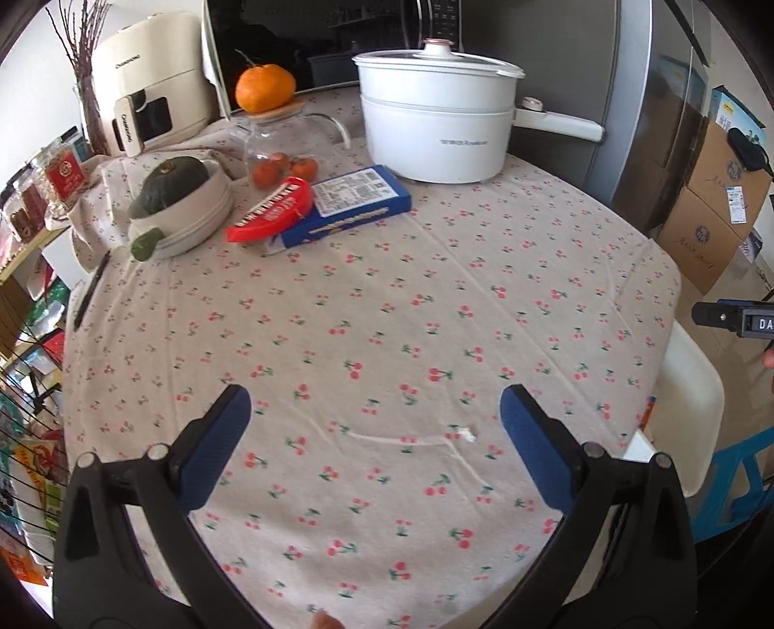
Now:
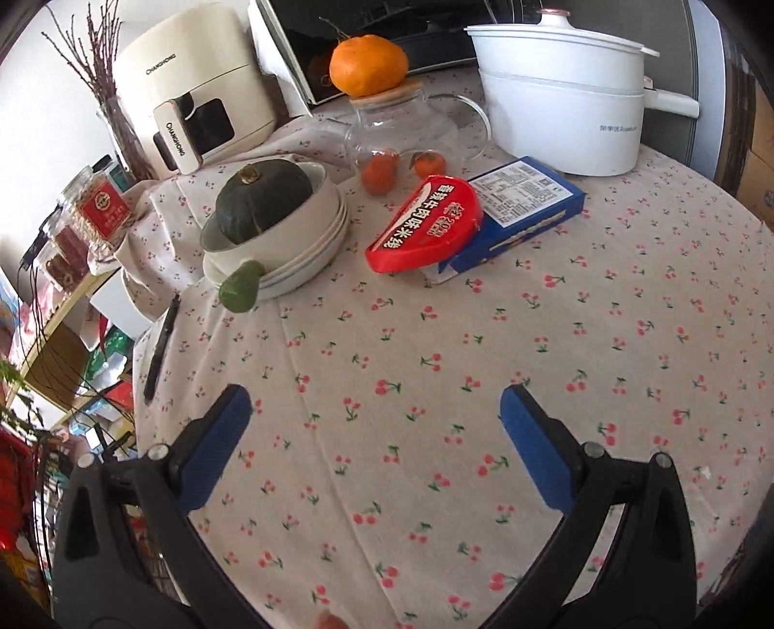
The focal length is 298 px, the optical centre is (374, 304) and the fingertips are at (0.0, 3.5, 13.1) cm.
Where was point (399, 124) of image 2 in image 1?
[280, 135]
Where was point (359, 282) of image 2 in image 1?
[223, 250]
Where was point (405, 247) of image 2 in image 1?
[247, 226]
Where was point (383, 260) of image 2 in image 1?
[233, 234]
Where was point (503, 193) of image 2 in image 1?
[338, 192]
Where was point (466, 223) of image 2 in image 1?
[291, 212]
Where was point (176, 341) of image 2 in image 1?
[102, 286]
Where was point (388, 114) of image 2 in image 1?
[273, 127]
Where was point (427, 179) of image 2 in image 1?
[286, 179]
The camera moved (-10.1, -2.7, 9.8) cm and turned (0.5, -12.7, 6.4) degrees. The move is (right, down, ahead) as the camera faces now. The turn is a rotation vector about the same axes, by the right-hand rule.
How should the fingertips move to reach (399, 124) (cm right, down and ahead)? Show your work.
In image 1: (280, 135)
Lens distortion: too large to triangulate
Depth ≈ 26.8 cm
Right of the camera ≈ 2.6 cm
Down from the camera ≈ -18.7 cm
From the fingertips = (right, down, depth) - fingertips = (2.6, -18.7, 26.8) - (0.0, 3.5, 13.1) = (2.6, -22.2, 13.7) cm
Is that point where the fingertips would close? no
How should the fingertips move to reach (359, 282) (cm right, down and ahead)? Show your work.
In image 1: (223, 250)
Lens distortion: too large to triangulate
Depth ≈ 26.4 cm
Right of the camera = (x - centre x) × depth / focal length = (359 - 374) × 26.4 / 298 = -1.3 cm
Down from the camera = (y - centre y) × depth / focal length = (282 - 304) × 26.4 / 298 = -1.9 cm
From the fingertips = (right, down, depth) - fingertips = (-1.3, -1.9, 26.4) - (0.0, 3.5, 13.1) = (-1.3, -5.4, 13.3) cm
Is that point where the fingertips would close? no
